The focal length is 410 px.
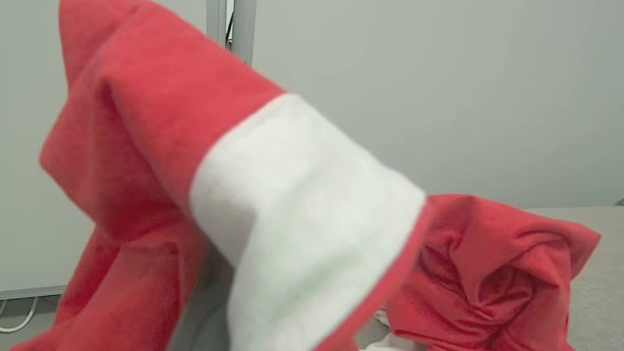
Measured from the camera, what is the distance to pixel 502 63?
0.877 metres

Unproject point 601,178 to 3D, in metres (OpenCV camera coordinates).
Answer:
(0.731, 0.010, 1.130)

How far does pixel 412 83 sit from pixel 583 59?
0.409m

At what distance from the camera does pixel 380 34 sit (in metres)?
0.760

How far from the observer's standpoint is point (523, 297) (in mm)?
254

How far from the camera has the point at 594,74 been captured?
3.201 feet

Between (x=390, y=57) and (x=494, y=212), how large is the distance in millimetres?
582

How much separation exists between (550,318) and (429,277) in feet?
0.230

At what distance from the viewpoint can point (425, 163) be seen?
0.908 m

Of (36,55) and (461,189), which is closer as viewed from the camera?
(36,55)

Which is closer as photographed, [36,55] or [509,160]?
[36,55]

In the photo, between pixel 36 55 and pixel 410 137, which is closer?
pixel 36 55

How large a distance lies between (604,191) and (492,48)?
59.0 centimetres

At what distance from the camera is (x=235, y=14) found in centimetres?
65.8

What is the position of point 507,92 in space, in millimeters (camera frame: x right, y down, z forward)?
(398, -169, 911)

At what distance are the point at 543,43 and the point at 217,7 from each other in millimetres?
656

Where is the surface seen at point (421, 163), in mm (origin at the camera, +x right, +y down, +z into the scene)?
(226, -24, 905)

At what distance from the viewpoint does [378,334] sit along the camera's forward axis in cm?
31.9

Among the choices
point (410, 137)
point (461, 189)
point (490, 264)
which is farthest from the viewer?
point (461, 189)

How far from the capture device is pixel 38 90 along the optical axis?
58.4 cm

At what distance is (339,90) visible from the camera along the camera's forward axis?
0.773m

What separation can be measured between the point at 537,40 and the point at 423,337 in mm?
805

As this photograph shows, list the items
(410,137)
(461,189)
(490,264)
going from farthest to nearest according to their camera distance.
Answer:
(461,189)
(410,137)
(490,264)
